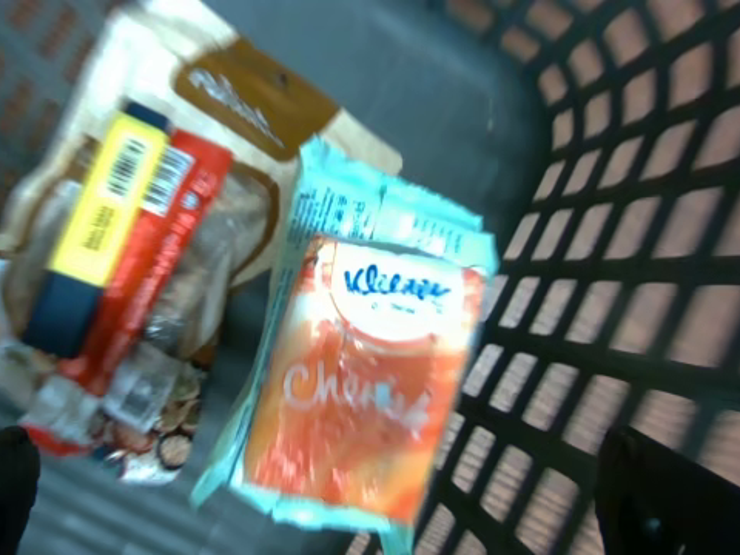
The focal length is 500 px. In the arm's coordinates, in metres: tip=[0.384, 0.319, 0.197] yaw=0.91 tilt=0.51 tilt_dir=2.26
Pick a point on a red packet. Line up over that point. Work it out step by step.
Red packet: pixel (196, 162)
Where the gripper would land: (279, 405)
Error right in the picture ≈ -0.033 m
Error up in the picture ≈ 0.092 m
Picture right, in the arm's axes = (cos(yaw), sin(yaw)) = (cos(0.91), sin(0.91)) = (0.614, 0.790)
Picture up, in the arm's axes = (-sin(yaw), cos(yaw)) = (-0.790, 0.614)
Move = error right × picture right + error up × picture up = -0.033 × (0.614, 0.790) + 0.092 × (-0.790, 0.614) = (-0.093, 0.030) m
New position = tip + move = (0.384, 0.319) + (-0.093, 0.030) = (0.291, 0.349) m
Distance to move = √((-0.093)² + 0.030²) = 0.098 m
Lined up to begin with (within 0.02 m)? 0.098 ≥ 0.02, so no
